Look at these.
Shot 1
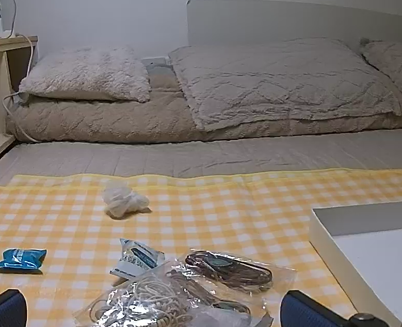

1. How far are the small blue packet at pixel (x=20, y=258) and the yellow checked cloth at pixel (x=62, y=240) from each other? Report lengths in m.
0.094 m
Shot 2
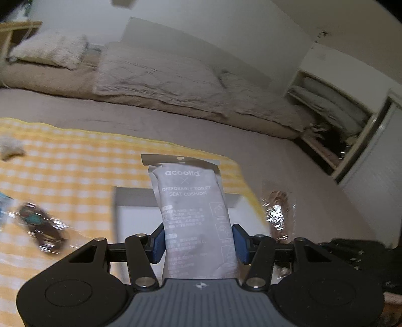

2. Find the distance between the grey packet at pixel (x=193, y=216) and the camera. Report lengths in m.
0.133 m
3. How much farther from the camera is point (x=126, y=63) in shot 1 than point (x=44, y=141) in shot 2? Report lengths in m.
0.760 m
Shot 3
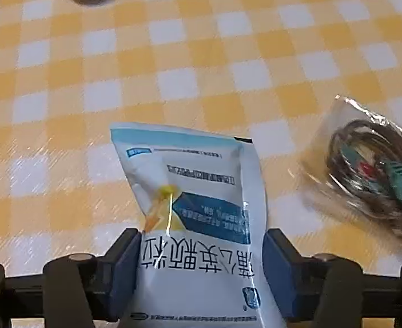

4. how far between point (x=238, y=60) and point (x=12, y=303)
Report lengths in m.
0.172 m
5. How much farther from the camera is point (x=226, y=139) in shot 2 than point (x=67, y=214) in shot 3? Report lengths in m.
0.669 m
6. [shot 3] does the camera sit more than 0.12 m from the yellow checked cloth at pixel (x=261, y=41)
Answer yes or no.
Yes
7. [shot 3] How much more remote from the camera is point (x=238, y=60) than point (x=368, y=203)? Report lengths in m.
0.043 m
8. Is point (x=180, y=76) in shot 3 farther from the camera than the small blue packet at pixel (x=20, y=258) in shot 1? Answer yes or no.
No
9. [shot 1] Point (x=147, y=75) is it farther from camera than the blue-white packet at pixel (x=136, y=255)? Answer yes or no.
Yes
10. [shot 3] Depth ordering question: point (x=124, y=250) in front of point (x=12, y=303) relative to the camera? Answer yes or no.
No
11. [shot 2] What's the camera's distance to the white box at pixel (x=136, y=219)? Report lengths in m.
0.332 m
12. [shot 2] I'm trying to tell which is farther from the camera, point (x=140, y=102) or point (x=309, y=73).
Point (x=309, y=73)
